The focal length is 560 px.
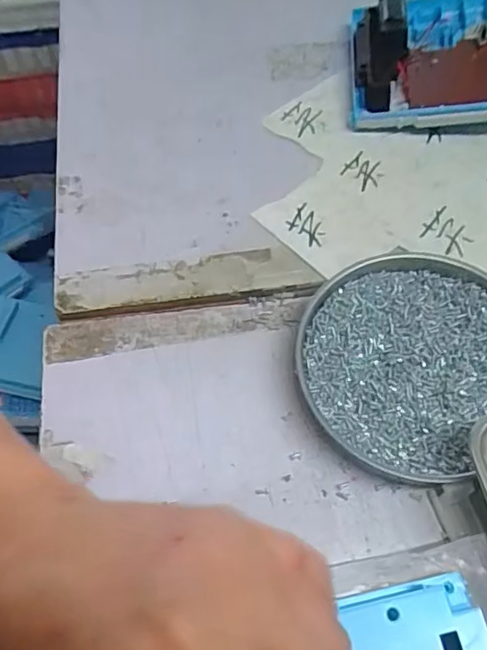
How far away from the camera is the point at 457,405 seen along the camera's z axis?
11.85 inches

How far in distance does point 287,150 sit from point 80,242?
6.31 inches

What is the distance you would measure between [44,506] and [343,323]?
0.201 m

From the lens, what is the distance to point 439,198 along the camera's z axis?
383 millimetres

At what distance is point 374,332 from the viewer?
0.327 meters

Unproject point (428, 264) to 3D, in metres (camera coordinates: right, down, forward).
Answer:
(0.114, -0.037, 0.343)

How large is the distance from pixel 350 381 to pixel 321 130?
0.692 feet

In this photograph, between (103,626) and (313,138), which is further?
(313,138)

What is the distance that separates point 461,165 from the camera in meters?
0.398

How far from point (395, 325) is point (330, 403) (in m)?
0.065

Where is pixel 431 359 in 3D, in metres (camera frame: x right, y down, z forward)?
(0.109, 0.020, 0.319)

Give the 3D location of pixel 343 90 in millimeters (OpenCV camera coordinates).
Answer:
(79, -181, 449)

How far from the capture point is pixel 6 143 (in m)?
1.155

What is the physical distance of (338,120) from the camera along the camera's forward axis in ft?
1.418

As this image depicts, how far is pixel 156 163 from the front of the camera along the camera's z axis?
16.15 inches

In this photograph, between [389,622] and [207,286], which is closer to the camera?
[389,622]

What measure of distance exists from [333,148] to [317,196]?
53mm

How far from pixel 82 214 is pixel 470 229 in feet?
0.839

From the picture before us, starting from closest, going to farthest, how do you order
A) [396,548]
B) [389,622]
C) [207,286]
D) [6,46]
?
[389,622] → [396,548] → [207,286] → [6,46]

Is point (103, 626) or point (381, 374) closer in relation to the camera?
point (103, 626)

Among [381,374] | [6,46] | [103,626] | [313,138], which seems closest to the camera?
[103,626]

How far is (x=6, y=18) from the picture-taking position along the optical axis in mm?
977

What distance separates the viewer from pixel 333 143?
422 millimetres
